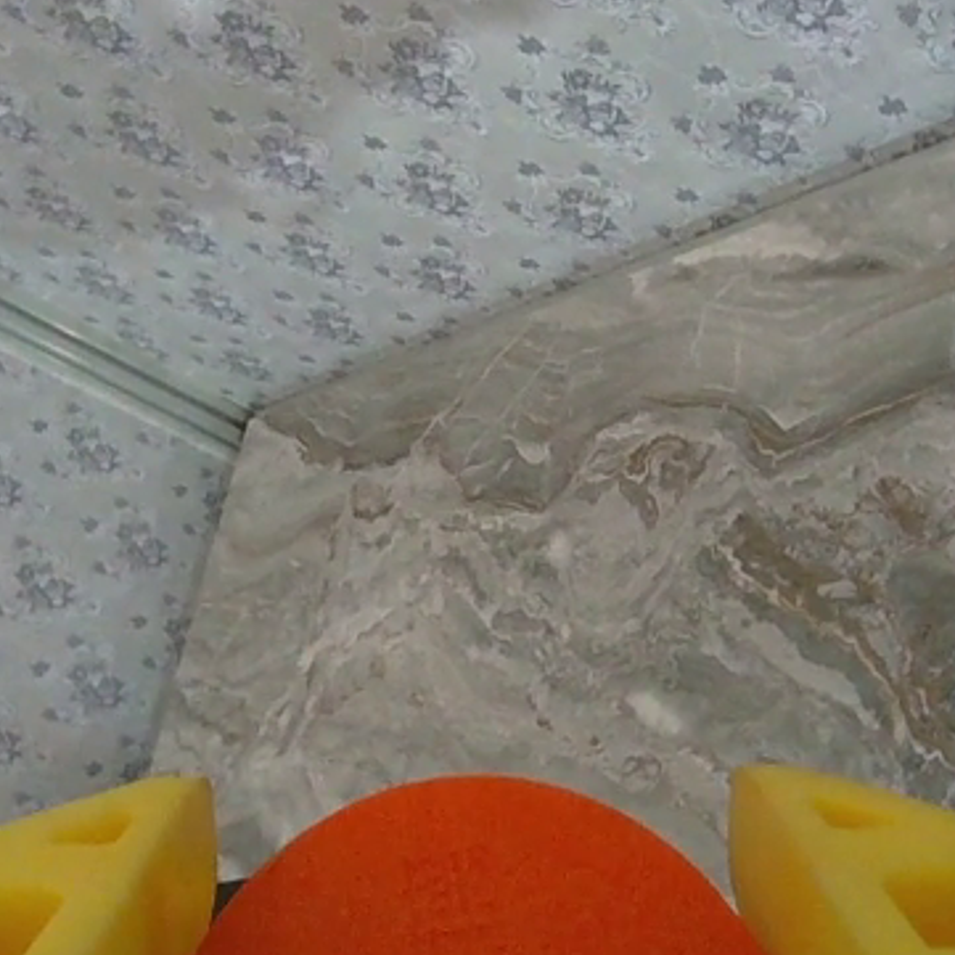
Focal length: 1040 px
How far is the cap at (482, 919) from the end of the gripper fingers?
Approximately 0.015m

